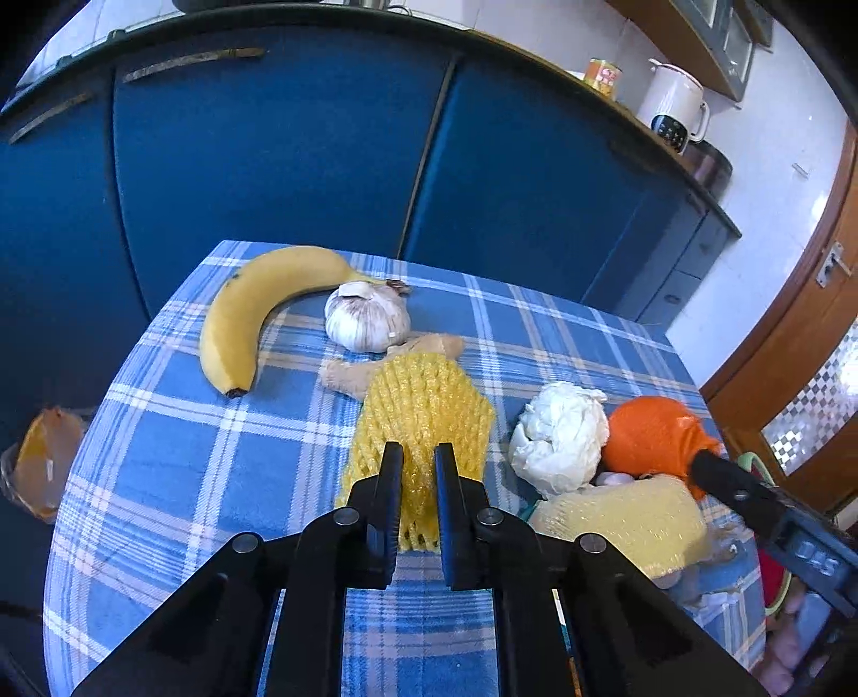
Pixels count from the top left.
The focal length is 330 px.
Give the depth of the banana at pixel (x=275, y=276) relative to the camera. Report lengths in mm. 202
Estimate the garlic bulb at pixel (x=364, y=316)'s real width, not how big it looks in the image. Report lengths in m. 0.052
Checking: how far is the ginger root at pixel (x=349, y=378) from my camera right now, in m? 0.177
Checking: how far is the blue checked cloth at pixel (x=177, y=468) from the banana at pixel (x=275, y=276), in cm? 13.7
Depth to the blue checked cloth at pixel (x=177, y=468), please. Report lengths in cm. 12.9
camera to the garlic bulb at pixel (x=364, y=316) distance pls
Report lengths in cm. 19.4
